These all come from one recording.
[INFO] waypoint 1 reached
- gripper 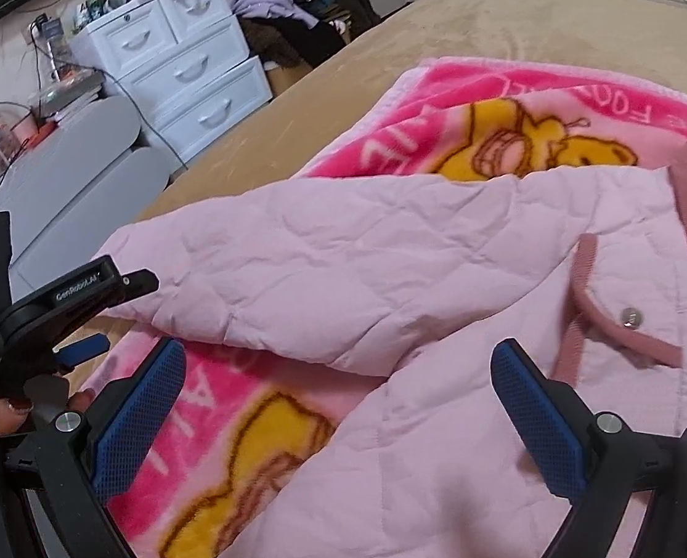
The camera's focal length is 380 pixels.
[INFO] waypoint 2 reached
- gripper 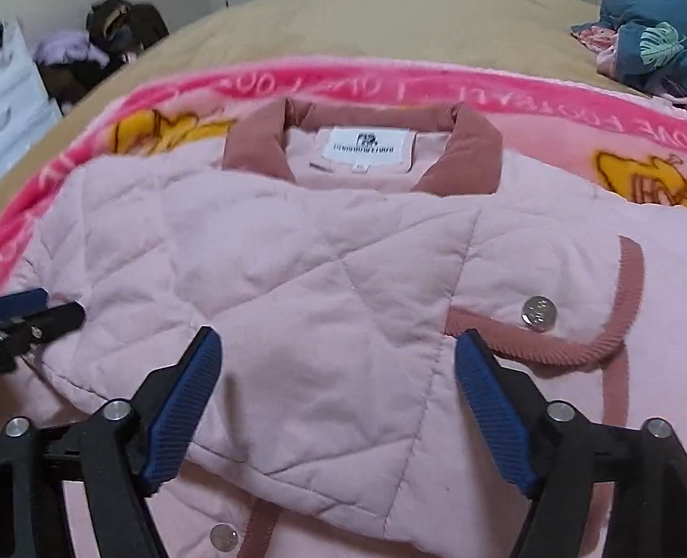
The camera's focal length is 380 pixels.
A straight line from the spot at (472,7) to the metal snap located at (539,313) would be 103 cm long.
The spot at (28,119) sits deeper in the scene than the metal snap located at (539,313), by 83 cm.
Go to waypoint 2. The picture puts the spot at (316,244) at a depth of 18 cm.
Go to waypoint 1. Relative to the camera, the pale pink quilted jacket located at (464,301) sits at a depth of 23 cm.
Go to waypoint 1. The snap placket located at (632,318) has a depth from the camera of 16 cm.
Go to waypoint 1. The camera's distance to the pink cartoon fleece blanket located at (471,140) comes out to 37 cm.
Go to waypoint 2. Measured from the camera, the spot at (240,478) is 14 cm away.
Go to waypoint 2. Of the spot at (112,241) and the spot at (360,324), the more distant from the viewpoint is the spot at (112,241).
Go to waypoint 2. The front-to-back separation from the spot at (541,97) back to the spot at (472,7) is 41 cm.
